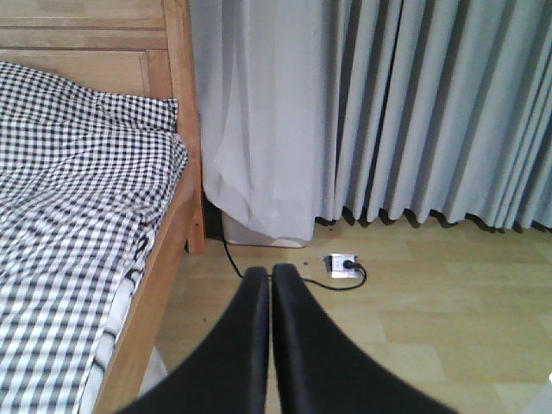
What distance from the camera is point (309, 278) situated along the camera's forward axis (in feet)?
4.85

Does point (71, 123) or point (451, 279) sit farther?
point (451, 279)

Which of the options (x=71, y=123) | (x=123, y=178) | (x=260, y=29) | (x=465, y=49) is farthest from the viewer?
(x=465, y=49)

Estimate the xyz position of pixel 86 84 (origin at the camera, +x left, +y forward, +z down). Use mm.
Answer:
(534, 1269, -310)

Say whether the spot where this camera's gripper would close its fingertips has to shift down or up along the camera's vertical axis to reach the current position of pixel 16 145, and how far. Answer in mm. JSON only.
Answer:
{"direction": "up", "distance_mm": 136}

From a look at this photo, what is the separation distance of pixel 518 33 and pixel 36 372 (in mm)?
1574

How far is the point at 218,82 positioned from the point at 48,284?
0.92m

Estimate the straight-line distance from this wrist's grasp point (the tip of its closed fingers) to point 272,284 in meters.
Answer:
0.01

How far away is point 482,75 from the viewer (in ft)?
4.89

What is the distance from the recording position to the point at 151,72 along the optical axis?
4.141ft

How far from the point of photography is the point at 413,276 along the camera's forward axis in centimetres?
150.1

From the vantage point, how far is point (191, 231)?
4.988ft

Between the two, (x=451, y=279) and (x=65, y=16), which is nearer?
(x=65, y=16)

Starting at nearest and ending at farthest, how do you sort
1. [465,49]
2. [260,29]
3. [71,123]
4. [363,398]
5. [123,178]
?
[363,398] < [123,178] < [71,123] < [260,29] < [465,49]

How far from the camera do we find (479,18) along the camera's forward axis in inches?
53.40

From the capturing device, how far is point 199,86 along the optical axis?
4.523 feet

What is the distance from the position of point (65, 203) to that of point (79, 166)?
0.23 metres

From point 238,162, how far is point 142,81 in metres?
0.39

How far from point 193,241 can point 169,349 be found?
0.43 m

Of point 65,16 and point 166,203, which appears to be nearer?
point 166,203

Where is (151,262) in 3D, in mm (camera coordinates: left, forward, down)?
(246, 907, 157)

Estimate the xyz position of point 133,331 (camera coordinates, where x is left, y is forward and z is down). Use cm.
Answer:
(25.1, 80.3, 26.7)

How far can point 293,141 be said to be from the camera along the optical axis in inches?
56.14

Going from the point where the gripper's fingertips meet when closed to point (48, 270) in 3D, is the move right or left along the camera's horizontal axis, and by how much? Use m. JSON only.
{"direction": "left", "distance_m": 0.331}

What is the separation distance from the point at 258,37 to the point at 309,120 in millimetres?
305

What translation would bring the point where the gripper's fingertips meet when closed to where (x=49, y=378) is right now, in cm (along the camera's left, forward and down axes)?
(27.2, 41.6, 20.7)

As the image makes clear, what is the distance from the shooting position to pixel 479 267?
1550mm
